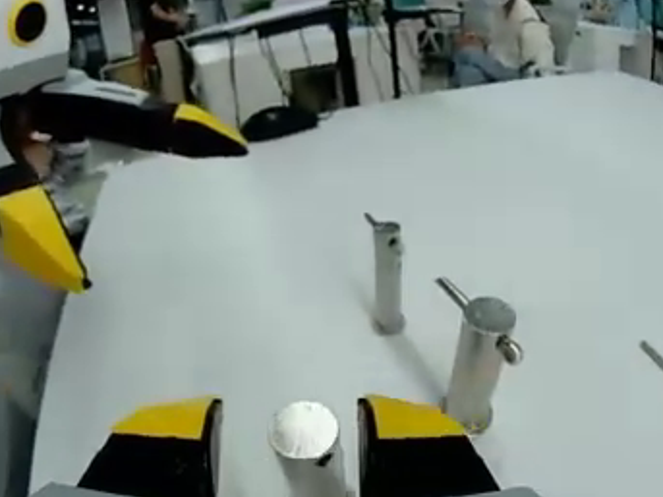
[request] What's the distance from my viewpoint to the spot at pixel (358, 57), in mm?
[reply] 1981 millimeters
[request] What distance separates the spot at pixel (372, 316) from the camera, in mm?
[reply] 232 millimeters
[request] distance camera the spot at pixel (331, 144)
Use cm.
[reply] 48.4 centimeters
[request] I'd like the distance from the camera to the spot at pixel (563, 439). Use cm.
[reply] 14.7 centimeters
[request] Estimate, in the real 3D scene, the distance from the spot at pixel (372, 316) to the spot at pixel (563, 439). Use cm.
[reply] 12.7 centimeters
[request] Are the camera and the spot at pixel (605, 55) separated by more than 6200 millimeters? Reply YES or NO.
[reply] NO
